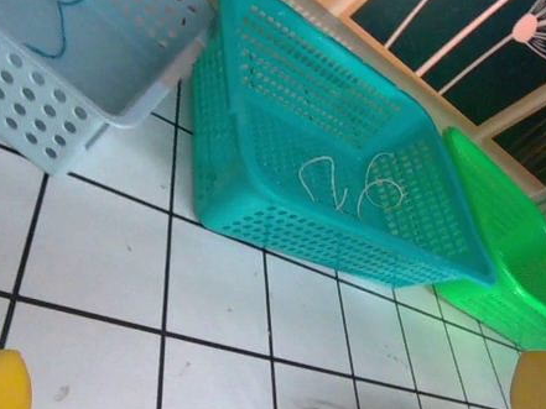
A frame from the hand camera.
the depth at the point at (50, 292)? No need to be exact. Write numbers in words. Twenty-nine centimetres
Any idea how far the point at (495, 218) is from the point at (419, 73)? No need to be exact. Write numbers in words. Thirty centimetres
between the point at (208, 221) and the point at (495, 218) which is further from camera The point at (495, 218)
